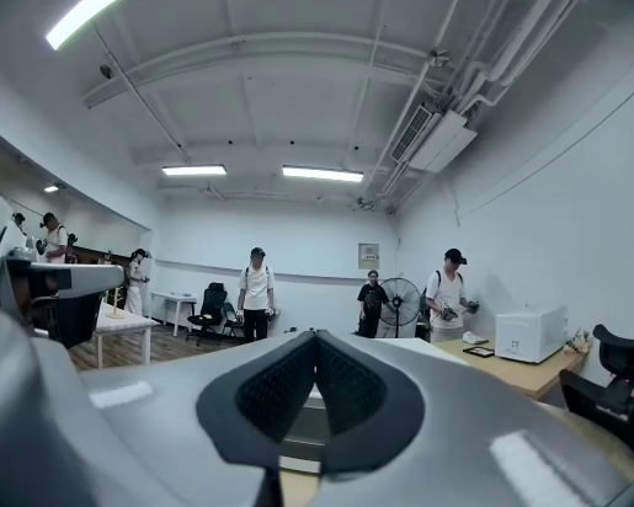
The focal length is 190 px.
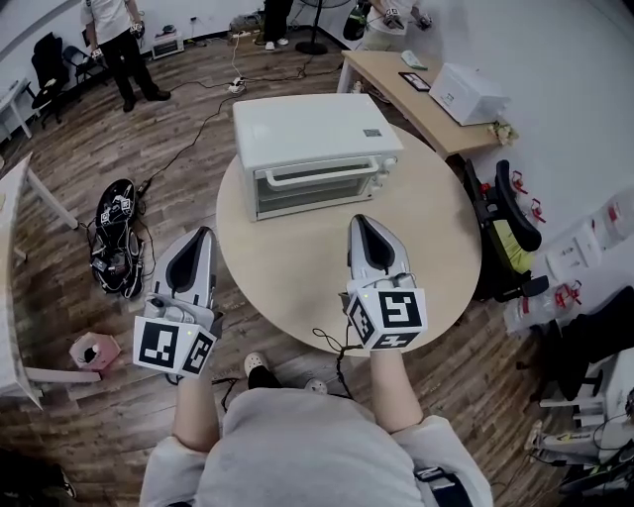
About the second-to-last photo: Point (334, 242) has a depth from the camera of 4.08 metres.
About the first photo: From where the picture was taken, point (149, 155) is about 2.70 metres away.
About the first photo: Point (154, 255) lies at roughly 3.64 metres from the camera.
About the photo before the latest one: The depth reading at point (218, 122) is 2.28 metres.
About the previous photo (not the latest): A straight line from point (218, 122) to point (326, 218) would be 2.87 metres long.
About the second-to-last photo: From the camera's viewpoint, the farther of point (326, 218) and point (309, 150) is point (326, 218).
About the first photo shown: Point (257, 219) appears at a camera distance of 4.02 metres.
